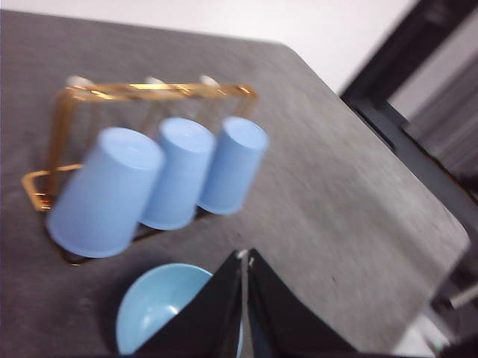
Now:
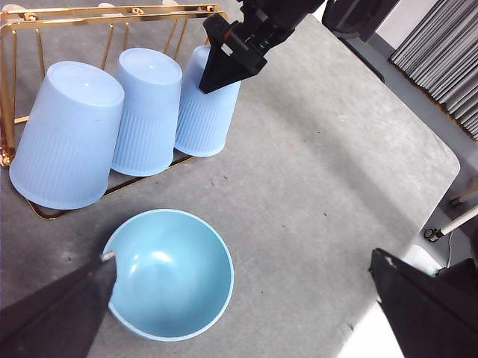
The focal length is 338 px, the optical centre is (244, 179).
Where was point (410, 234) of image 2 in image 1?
[417, 305]
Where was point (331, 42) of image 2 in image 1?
[346, 113]
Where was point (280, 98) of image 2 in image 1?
[295, 162]
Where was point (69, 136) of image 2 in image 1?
[109, 192]
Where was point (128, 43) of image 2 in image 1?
[162, 104]
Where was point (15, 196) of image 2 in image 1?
[46, 240]
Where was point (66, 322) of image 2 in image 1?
on the gripper
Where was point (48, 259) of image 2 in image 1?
[69, 303]
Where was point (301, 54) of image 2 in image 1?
[316, 121]
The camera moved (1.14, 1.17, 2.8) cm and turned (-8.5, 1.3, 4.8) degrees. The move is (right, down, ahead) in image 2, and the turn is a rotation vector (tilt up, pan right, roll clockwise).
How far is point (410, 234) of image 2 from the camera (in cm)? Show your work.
In image 1: (417, 305)
Lens distortion: small
Corrected for the turn = (417, 305) rotated by (8.5, -1.3, -4.8) degrees = (408, 236)
Shift in x = 408 − 410 = -2 px, too small to triangulate
Depth by eye ≈ 58.5 cm
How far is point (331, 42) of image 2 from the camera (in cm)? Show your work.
In image 1: (346, 113)
Lens distortion: small
Corrected for the turn = (346, 113) rotated by (8.5, -1.3, -4.8) degrees = (334, 51)
Shift in y = 51 − 42 = 9 px, too small to triangulate
Depth by eye ≈ 92.3 cm
